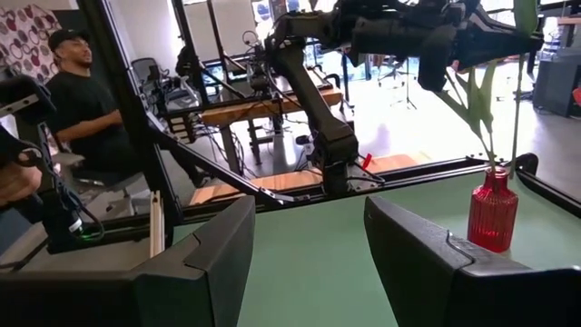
Which lies at a shorter distance from the camera: the spot at (175, 203) or the spot at (470, 100)?
That's the spot at (470, 100).
From where the camera sits, does the spot at (303, 290) lie nearer than the spot at (446, 180)?
yep
Which one is more distant from the lens: the spot at (359, 221) or the spot at (545, 256)?
The spot at (359, 221) is farther.
